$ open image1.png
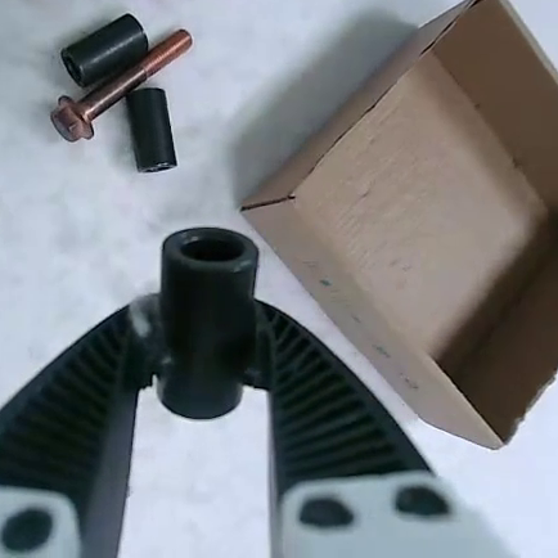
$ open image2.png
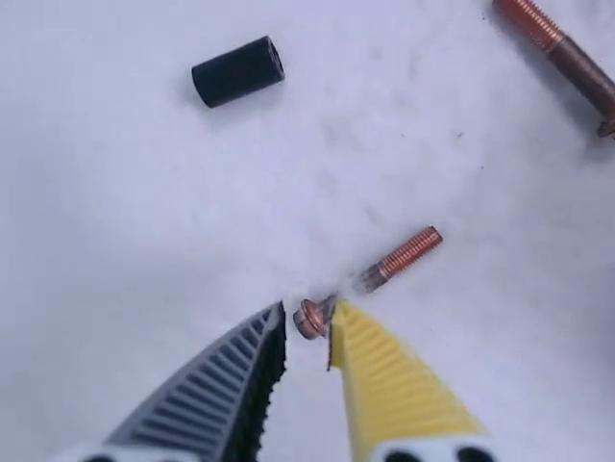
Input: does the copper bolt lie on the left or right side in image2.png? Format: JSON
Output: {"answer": "right"}
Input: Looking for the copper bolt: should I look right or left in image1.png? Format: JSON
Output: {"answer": "left"}
